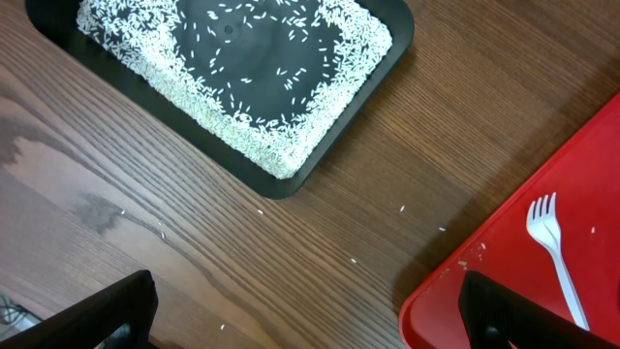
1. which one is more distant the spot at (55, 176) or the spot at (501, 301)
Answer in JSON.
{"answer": "spot at (55, 176)"}
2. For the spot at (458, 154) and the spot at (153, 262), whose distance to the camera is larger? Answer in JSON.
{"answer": "spot at (153, 262)"}
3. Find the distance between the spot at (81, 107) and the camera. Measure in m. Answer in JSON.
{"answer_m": 0.307}
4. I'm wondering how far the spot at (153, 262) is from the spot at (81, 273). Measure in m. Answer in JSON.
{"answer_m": 0.089}
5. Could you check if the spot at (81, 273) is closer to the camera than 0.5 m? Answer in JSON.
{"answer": true}
